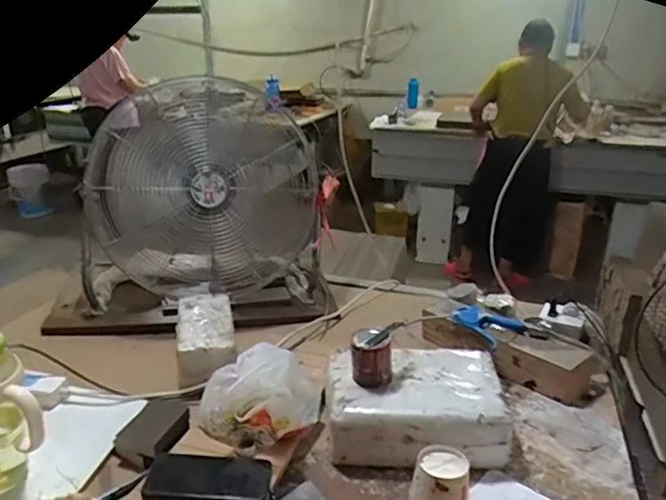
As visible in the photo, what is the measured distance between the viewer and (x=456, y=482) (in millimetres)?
649

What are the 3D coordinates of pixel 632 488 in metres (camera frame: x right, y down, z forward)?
(0.414, 0.330, 0.765)

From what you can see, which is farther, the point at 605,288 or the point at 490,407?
the point at 605,288

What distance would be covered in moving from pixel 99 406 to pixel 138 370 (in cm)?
15.6

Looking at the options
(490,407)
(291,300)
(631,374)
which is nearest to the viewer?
(490,407)

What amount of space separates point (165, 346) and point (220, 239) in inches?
9.74

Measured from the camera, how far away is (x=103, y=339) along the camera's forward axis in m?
1.148

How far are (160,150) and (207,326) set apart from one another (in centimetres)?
46.9

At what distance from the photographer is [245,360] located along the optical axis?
0.925m

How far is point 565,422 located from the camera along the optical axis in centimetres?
90.7

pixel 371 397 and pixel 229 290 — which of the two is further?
pixel 229 290

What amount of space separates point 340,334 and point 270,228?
1.263 feet

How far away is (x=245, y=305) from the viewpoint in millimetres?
1284

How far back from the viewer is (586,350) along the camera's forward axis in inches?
38.25

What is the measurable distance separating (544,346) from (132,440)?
71.7 cm

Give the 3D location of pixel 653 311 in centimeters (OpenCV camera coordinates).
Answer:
(100.2, 19.1, 172.8)

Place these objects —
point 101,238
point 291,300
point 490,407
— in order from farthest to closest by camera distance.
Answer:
1. point 291,300
2. point 101,238
3. point 490,407

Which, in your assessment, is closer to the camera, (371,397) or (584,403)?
(371,397)

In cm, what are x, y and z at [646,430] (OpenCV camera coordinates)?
(105.0, 60.5, 185.2)

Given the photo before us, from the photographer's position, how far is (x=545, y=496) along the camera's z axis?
765 mm

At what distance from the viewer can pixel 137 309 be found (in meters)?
1.424

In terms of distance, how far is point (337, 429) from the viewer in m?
0.810

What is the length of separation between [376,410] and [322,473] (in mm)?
131
